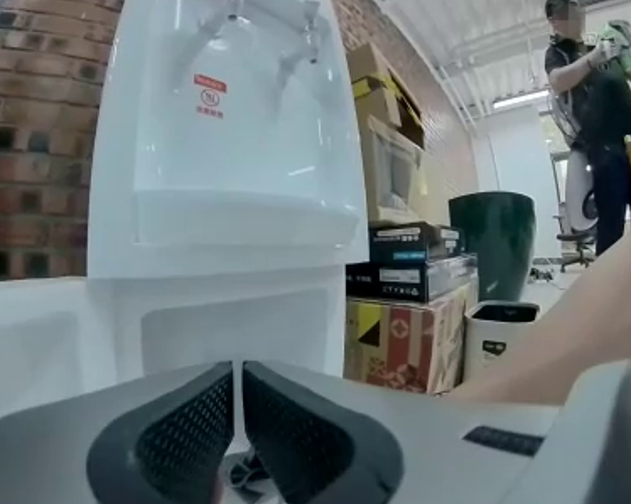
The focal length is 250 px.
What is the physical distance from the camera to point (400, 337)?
1.545ft

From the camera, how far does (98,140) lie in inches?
3.93

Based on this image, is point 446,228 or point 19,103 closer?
point 19,103

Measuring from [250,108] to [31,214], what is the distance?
398 mm

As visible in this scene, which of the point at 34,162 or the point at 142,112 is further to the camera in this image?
the point at 34,162

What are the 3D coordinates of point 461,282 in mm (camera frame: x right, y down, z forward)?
(374, 80, 649)

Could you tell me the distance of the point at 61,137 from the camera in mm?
261

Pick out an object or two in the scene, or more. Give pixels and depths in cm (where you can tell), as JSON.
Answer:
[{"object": "dispenser", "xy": [225, 103], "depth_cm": 18.6}, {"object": "person", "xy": [591, 85]}]

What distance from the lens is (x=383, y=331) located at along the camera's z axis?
487mm

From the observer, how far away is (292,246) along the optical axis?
0.214 m

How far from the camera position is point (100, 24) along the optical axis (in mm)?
292

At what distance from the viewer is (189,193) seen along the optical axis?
0.141 metres

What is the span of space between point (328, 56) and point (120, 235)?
31.1 centimetres

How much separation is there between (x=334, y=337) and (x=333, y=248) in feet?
0.440

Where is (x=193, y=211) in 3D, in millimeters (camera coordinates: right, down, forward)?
(-75, -25, 143)

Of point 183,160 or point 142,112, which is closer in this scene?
point 142,112

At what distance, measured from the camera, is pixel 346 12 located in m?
1.207

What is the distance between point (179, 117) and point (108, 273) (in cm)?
12.6
